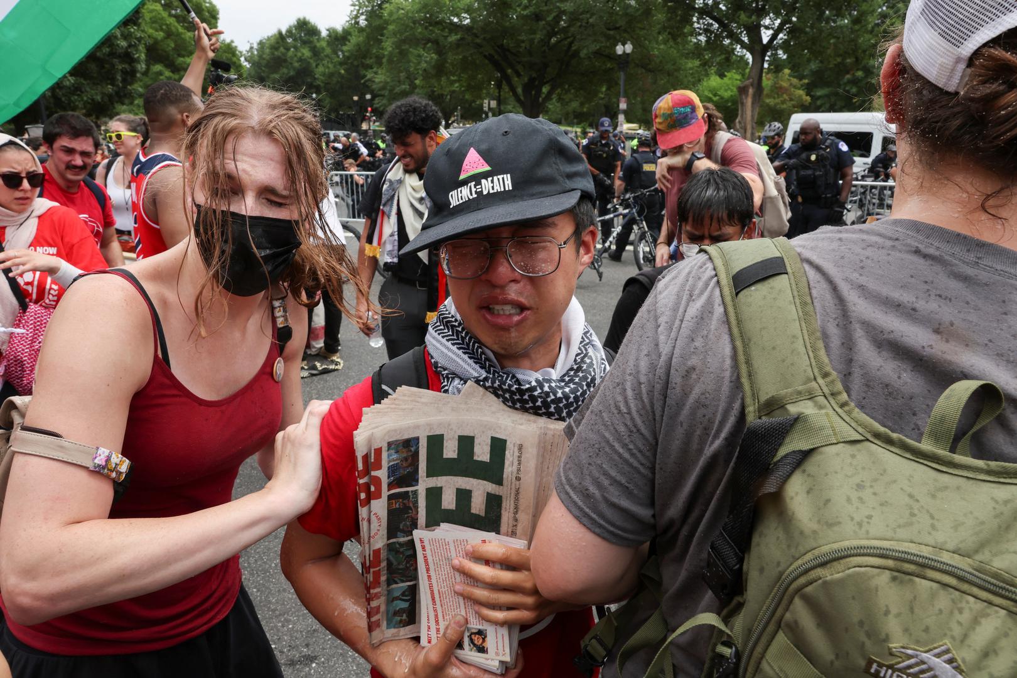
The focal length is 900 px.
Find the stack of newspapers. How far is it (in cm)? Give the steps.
Pixel: (444, 491)
Edge pixels: (374, 643), (490, 395)
Apparent size = √((490 - 374)² + (643 - 395)²) = 274 px
Real size ≈ 29.0 cm
Distance = focal length × real size / apparent size = 900 × 29.0 / 274 = 95.3 cm
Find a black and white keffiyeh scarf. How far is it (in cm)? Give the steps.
Pixel: (518, 382)
Edge pixels: (428, 351), (601, 377)
Apparent size = √((601 - 428)² + (377 - 351)²) = 175 px
Real size ≈ 20.7 cm
Distance = focal length × real size / apparent size = 900 × 20.7 / 175 = 106.5 cm
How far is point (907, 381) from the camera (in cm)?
69.5
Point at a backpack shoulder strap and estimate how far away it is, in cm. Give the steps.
Pixel: (773, 328)
Edge pixels: (744, 240), (801, 410)
Apparent size = √((801 - 744)² + (410 - 240)²) = 179 px
Real size ≈ 14.4 cm
Distance = focal length × real size / apparent size = 900 × 14.4 / 179 = 72.4 cm
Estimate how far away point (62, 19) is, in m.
2.19
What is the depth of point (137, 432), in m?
1.09
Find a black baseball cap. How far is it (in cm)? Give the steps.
Pixel: (500, 178)
Edge pixels: (402, 251), (577, 149)
Apparent size = √((577 - 402)² + (251 - 149)²) = 203 px
Real size ≈ 23.1 cm
Distance = focal length × real size / apparent size = 900 × 23.1 / 203 = 102.4 cm
